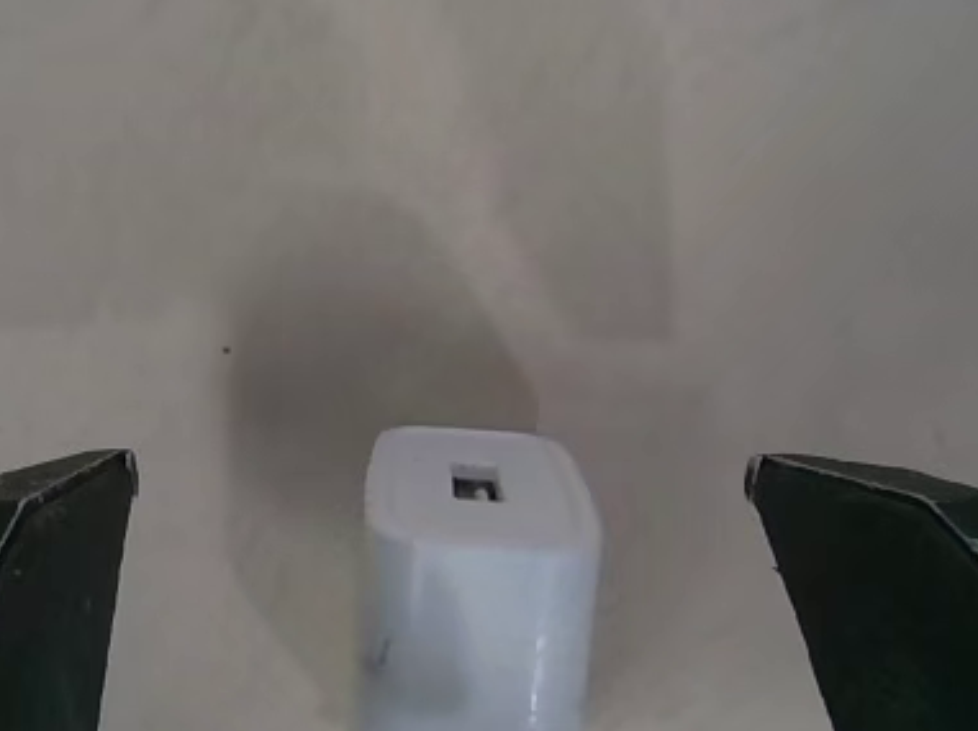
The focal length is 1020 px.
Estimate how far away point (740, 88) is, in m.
0.115
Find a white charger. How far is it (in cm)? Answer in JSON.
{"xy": [473, 665], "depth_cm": 9.2}
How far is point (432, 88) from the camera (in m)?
0.117
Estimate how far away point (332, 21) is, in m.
0.116
